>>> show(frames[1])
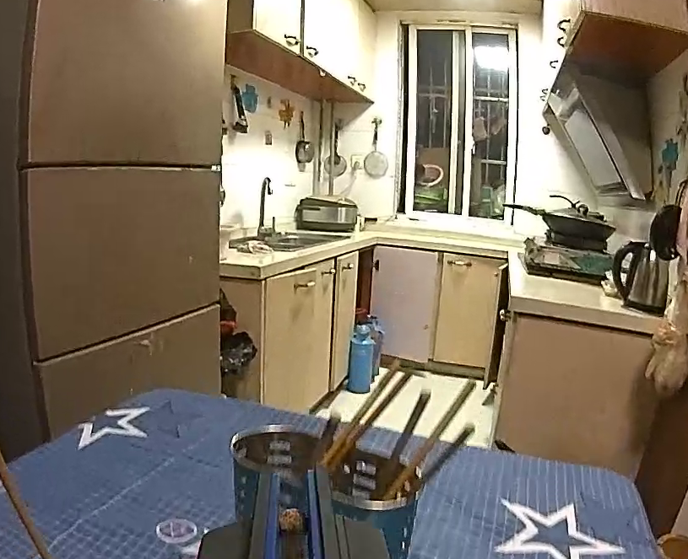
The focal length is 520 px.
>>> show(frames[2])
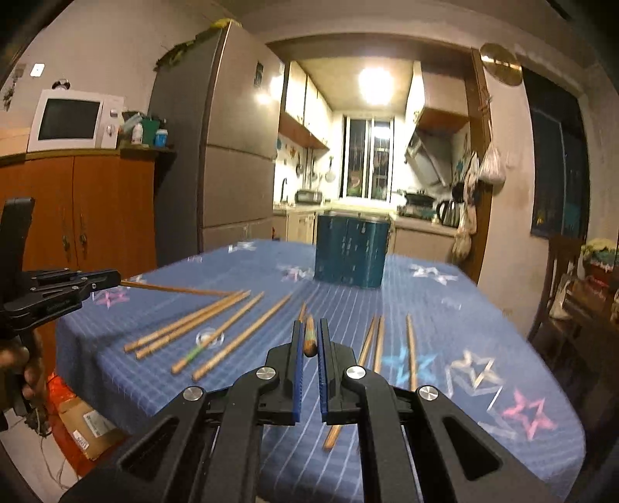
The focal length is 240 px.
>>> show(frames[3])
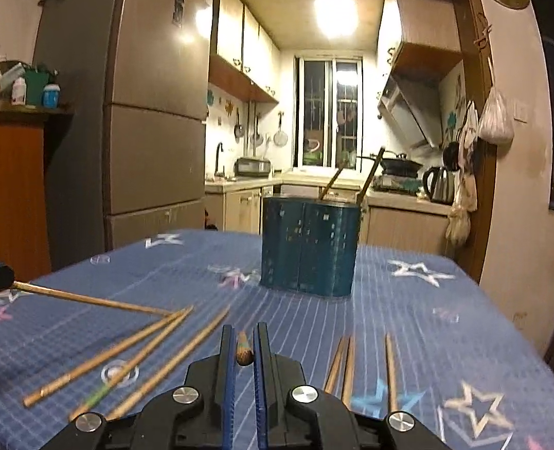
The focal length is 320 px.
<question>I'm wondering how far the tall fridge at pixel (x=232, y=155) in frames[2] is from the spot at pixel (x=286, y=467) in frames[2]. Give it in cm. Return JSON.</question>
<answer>{"result_cm": 110.7}</answer>
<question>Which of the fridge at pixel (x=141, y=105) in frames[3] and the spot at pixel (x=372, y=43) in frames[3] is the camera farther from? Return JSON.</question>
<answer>{"result": "spot at pixel (x=372, y=43) in frames[3]"}</answer>
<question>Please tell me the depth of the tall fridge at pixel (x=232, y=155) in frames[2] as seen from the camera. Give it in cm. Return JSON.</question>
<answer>{"result_cm": 96.6}</answer>
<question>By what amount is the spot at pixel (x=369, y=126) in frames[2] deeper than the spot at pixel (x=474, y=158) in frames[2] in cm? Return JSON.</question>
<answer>{"result_cm": 202.5}</answer>
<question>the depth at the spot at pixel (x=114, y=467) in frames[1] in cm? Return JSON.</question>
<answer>{"result_cm": 56.5}</answer>
